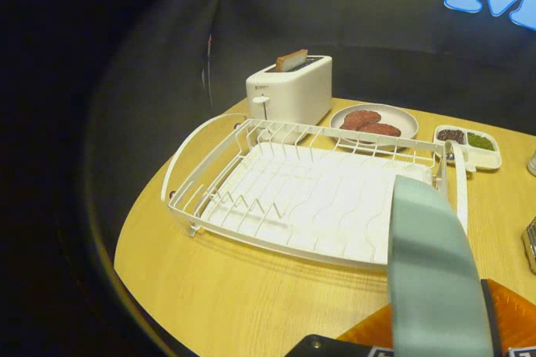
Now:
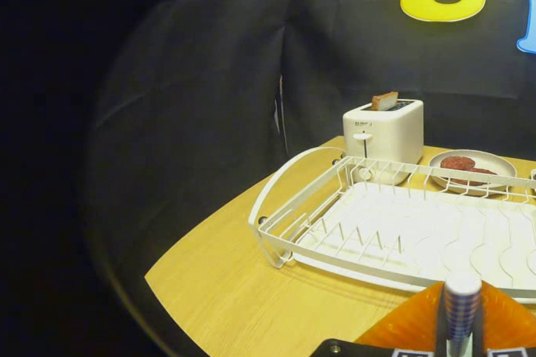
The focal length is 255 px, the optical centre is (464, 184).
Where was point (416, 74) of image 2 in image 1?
[336, 29]
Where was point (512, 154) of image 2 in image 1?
[424, 108]
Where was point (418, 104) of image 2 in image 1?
[325, 61]
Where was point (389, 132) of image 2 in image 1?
[286, 94]
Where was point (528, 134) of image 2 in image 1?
[443, 91]
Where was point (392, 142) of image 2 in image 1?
[290, 104]
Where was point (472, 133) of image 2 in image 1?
[387, 86]
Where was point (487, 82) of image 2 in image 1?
[405, 37]
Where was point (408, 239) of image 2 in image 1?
[295, 202]
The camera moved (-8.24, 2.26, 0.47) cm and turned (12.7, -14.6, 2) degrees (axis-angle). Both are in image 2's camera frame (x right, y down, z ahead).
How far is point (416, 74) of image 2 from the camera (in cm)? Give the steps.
Match in image 1: (336, 29)
Lens distortion: too large to triangulate
Estimated depth: about 71.2 cm
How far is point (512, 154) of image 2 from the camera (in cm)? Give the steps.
Match in image 1: (424, 108)
Lens distortion: too large to triangulate
Estimated depth: about 83.1 cm
